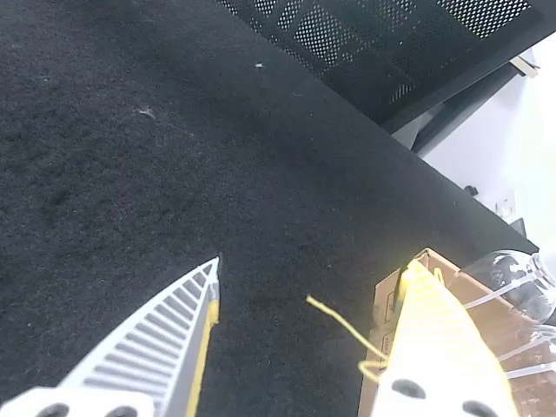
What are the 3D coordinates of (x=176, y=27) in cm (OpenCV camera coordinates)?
(-7.9, -15.6, 35.0)

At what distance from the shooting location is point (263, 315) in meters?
0.22

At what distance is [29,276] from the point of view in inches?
7.07

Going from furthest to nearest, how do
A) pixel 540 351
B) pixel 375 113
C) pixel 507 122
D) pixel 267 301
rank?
1. pixel 507 122
2. pixel 375 113
3. pixel 267 301
4. pixel 540 351

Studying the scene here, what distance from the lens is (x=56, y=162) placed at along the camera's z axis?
0.717 feet

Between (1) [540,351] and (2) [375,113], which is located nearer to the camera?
(1) [540,351]

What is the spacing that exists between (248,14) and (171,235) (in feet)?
1.29

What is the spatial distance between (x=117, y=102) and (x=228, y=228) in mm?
113

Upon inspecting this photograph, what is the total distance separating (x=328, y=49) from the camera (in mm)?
498

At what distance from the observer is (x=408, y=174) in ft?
1.29

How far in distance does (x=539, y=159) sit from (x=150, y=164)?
1691mm

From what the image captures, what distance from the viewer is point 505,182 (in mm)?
1618

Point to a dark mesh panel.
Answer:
(391, 43)

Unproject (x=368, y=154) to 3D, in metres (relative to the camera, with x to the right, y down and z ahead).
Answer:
(0.097, -0.048, 0.378)

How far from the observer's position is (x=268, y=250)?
253 millimetres

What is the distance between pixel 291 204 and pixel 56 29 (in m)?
0.21

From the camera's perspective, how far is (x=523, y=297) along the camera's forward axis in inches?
7.78

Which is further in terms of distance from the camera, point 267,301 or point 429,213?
point 429,213
